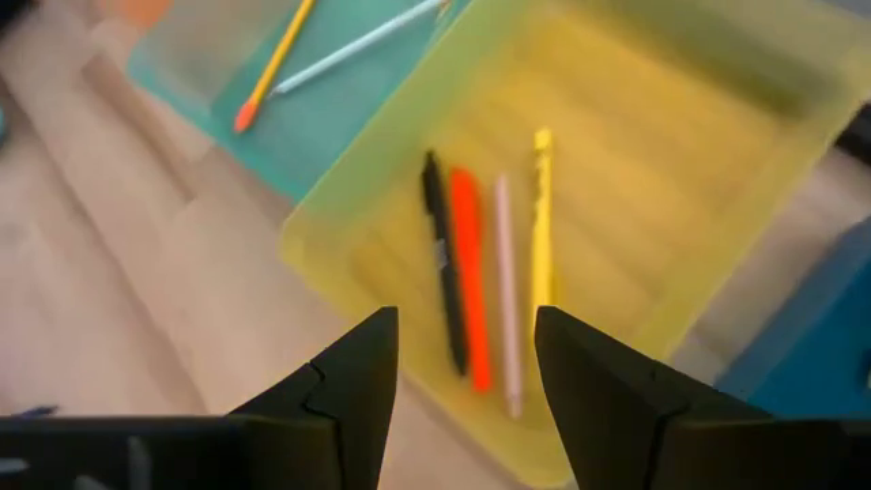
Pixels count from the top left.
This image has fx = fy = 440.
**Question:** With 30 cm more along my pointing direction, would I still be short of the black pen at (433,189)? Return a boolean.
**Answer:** False

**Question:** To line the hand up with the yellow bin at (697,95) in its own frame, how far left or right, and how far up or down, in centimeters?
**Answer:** right: 15.6, up: 4.7

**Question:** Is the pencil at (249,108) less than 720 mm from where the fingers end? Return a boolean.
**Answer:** True

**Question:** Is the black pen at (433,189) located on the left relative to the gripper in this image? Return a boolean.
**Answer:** True

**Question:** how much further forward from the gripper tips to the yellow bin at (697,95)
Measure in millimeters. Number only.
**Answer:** 198

